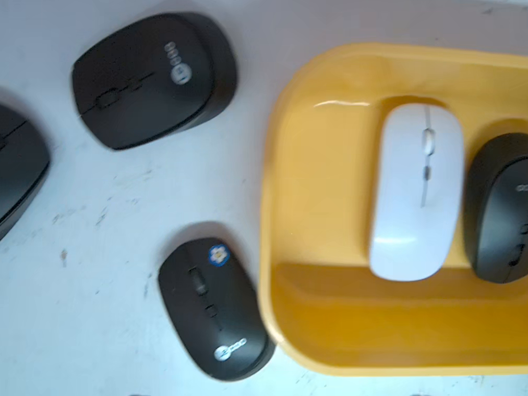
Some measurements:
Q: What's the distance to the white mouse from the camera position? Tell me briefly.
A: The estimated depth of the white mouse from the camera is 221 millimetres.
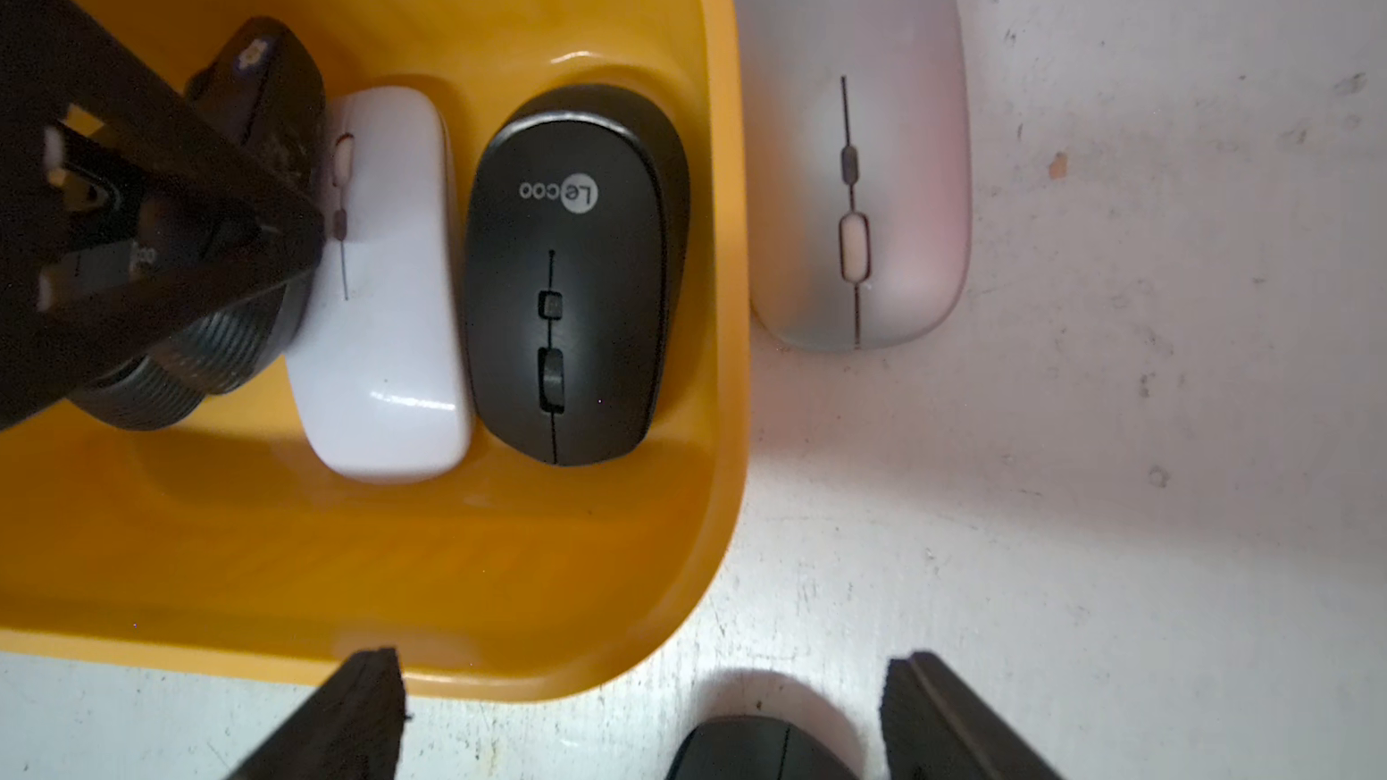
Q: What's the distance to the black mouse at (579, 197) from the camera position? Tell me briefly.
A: The estimated depth of the black mouse at (579, 197) from the camera is 153 millimetres.
